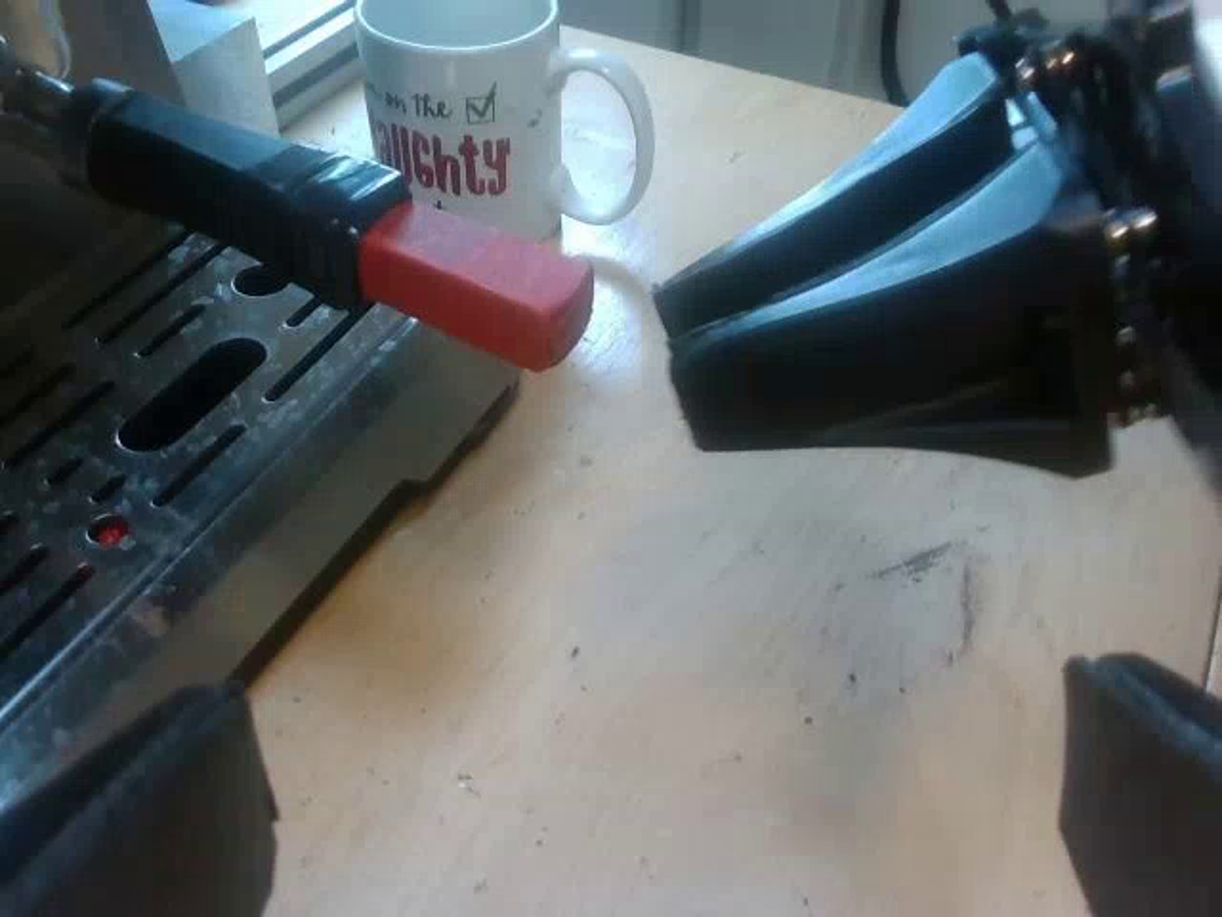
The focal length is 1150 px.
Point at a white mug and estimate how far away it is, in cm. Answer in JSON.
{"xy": [459, 115], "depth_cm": 45.3}
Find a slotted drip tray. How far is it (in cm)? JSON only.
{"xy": [172, 440], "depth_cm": 34.8}
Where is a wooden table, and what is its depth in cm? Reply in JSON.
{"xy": [764, 631], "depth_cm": 36.4}
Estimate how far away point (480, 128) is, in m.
0.458
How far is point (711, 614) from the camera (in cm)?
36.7
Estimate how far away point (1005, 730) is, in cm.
34.0
